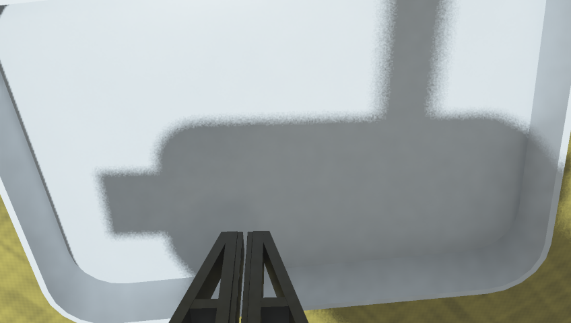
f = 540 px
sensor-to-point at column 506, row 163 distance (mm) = 188
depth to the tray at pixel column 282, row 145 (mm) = 182
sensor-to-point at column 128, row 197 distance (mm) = 191
